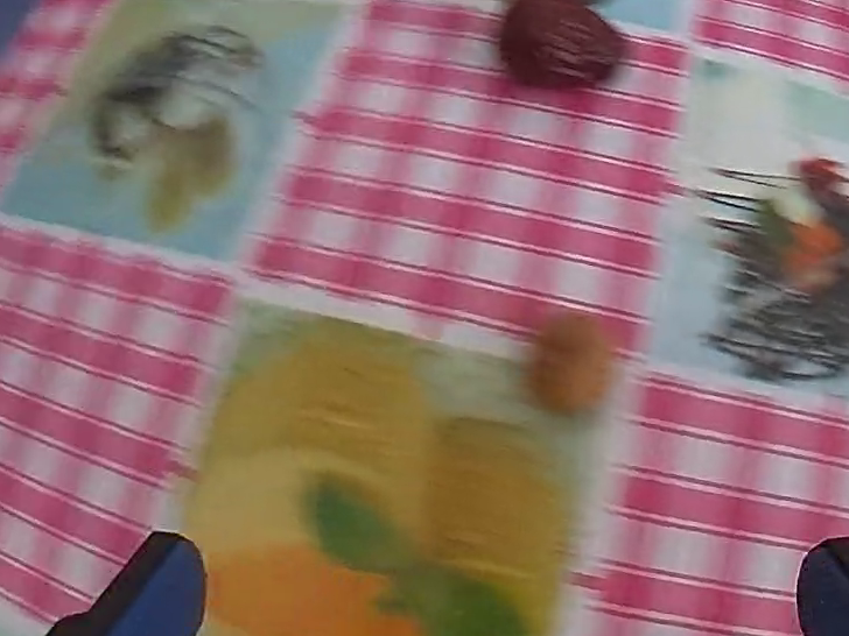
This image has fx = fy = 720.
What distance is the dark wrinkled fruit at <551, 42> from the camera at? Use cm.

21.4 cm

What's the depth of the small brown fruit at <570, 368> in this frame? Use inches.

7.1 in

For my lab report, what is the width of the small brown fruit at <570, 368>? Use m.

0.021 m

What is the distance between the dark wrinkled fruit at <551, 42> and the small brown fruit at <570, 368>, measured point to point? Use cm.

10.6 cm

